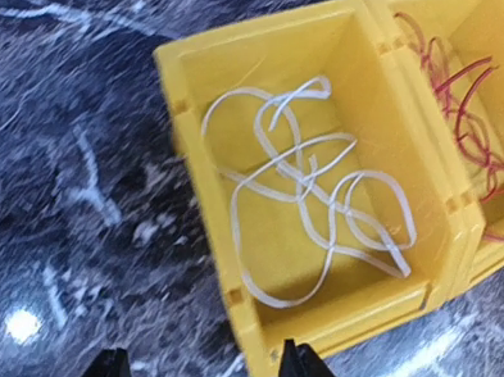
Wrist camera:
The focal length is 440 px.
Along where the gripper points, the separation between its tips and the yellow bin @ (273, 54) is 17.3 centimeters.
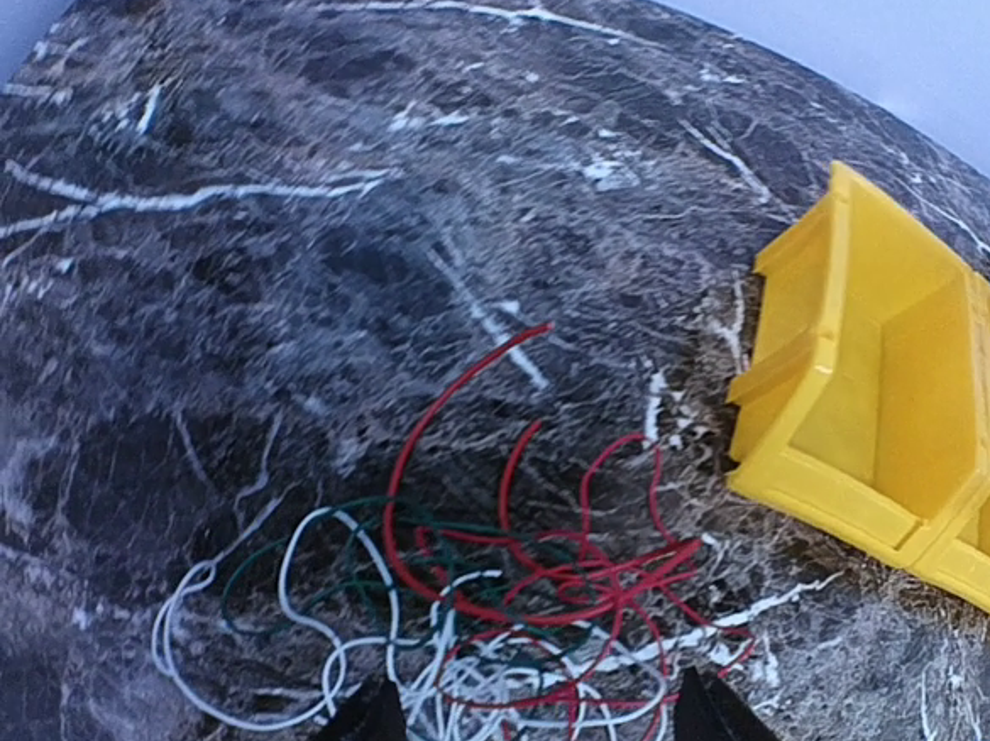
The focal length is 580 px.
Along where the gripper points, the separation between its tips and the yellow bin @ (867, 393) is 22.4 centimeters.
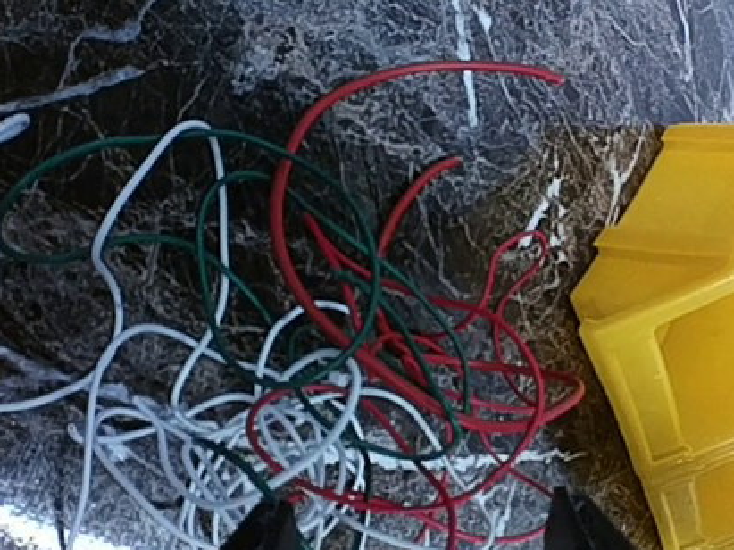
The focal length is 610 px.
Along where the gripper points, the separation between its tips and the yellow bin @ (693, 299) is 12.2 centimeters.
